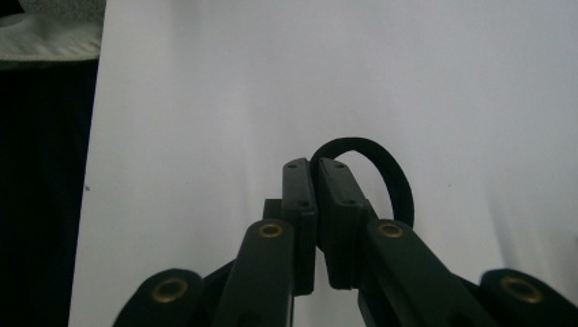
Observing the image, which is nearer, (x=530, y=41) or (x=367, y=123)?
(x=367, y=123)

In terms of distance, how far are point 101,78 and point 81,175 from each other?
0.069 m

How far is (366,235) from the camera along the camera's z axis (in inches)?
2.74

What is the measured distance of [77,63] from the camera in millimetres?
218

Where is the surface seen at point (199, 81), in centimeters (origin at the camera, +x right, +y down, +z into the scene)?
(-5.0, -4.8, 16.9)

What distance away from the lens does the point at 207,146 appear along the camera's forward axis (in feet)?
0.523

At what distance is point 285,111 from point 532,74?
0.611 ft

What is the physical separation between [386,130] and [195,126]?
4.41 inches

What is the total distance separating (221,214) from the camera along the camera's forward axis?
151mm

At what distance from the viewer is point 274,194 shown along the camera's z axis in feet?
0.518

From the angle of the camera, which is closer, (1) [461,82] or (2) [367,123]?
(2) [367,123]

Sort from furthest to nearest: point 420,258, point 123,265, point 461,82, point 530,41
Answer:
point 530,41 > point 461,82 > point 123,265 > point 420,258

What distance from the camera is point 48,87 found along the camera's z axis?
20.6 centimetres

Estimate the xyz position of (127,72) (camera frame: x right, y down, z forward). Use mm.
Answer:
(-89, -51, 164)

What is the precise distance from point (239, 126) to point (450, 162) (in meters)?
0.130

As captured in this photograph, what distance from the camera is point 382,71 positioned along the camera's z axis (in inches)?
7.55

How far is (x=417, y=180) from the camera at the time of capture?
17.4cm
